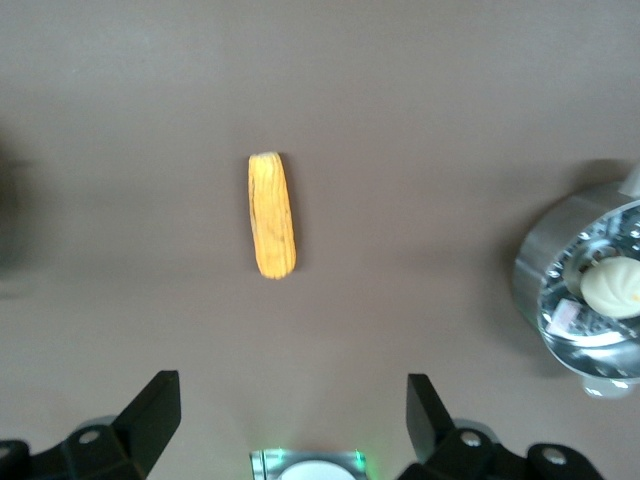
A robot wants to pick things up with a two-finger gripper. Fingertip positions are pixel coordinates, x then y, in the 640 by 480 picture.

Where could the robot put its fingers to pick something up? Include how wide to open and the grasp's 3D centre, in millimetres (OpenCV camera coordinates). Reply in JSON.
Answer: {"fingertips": [[246, 216], [300, 212]], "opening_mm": 69, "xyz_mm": [-62, -34, 487]}

